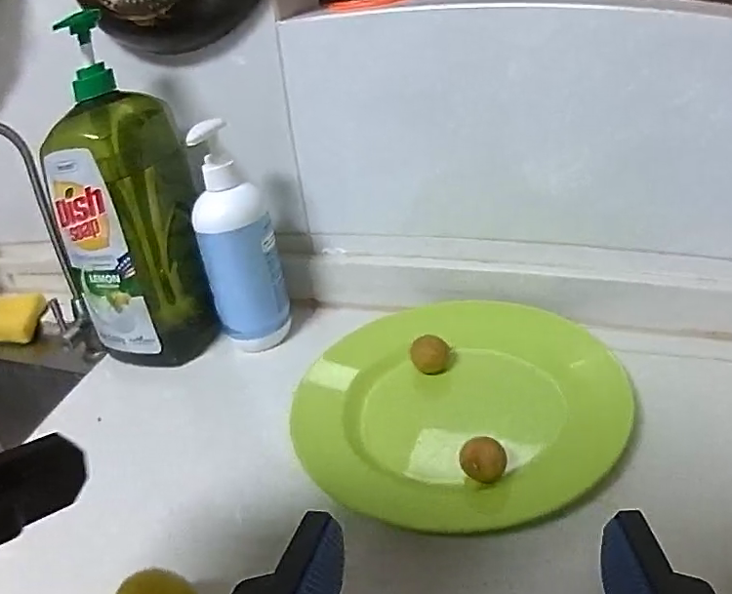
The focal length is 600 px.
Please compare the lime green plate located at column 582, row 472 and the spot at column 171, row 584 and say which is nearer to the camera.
The spot at column 171, row 584
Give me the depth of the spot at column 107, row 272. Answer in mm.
About 445 millimetres
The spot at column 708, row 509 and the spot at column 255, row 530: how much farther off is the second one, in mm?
About 46 millimetres
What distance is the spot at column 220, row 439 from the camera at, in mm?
About 403 millimetres
